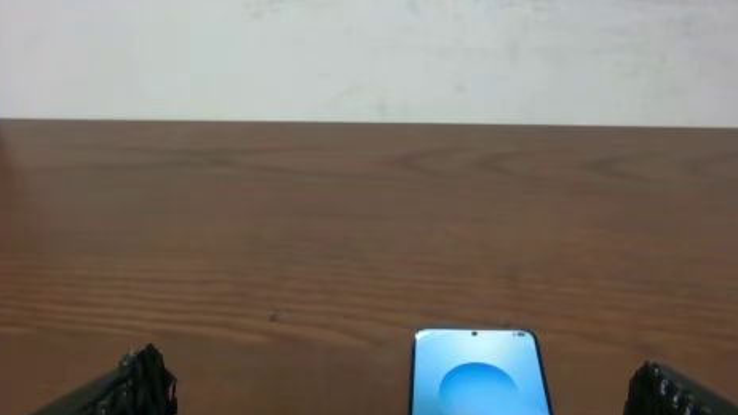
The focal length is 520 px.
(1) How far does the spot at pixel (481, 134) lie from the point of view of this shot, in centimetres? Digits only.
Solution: 57.8
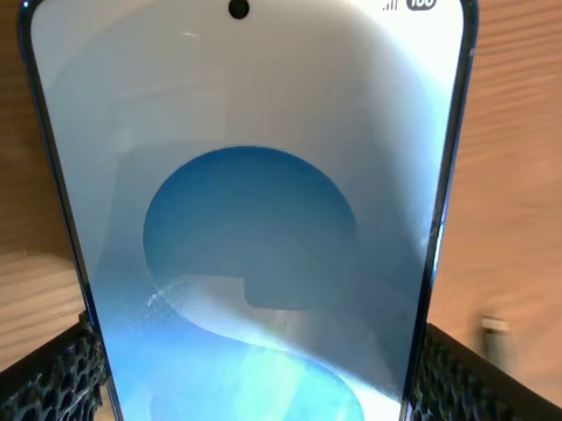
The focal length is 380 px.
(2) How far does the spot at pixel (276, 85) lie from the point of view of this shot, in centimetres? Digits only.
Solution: 6.8
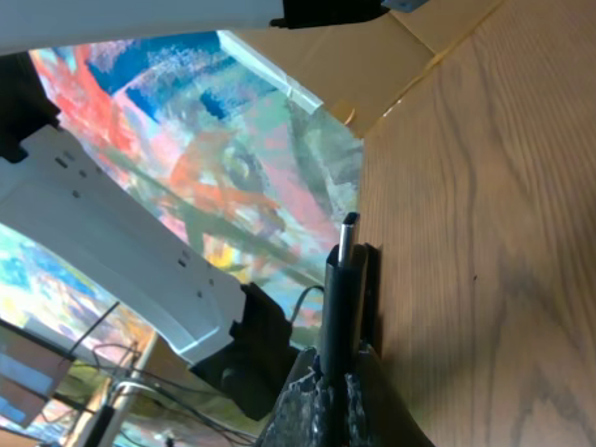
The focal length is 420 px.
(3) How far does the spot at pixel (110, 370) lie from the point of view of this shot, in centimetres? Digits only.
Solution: 147.5
